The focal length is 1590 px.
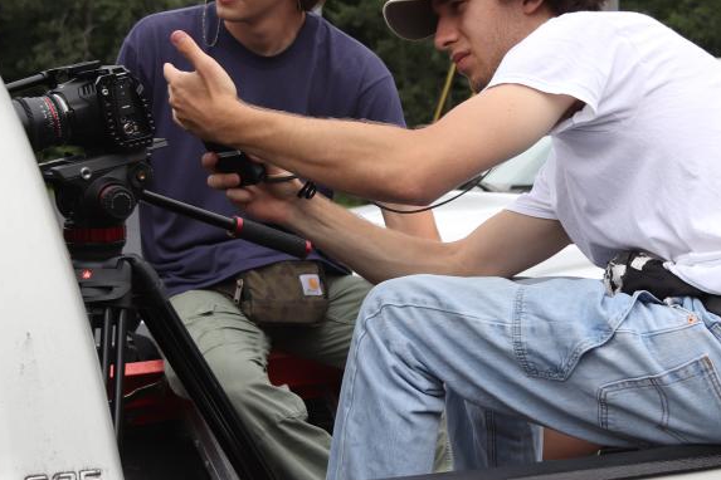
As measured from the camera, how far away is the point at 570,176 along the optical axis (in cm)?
264

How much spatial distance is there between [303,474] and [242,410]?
0.17 meters

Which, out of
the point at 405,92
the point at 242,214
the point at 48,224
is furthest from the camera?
the point at 405,92

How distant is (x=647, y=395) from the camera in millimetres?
2308

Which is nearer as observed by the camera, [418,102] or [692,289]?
[692,289]

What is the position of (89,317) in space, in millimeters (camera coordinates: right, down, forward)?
(-427, 121, 2535)

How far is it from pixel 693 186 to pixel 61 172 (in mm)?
961

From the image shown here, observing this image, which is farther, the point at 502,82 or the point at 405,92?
the point at 405,92

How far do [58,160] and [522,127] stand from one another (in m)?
0.70

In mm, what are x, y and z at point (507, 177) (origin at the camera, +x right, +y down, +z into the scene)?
(644, -272, 6932)

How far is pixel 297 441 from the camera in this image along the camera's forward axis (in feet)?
9.91

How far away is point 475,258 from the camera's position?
326 centimetres

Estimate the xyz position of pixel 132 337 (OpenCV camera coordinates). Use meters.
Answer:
(-0.48, 0.20, 3.39)

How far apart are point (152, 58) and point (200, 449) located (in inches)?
38.1

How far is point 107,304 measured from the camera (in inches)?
96.9

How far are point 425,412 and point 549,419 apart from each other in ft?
0.67

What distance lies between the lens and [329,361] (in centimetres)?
353

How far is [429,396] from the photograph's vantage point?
234cm

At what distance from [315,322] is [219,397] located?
0.71 metres

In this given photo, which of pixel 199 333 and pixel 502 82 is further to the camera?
pixel 199 333

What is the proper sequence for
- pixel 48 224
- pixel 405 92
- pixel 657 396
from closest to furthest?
1. pixel 48 224
2. pixel 657 396
3. pixel 405 92

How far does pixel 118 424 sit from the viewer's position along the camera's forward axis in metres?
2.47

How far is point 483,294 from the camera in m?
2.36
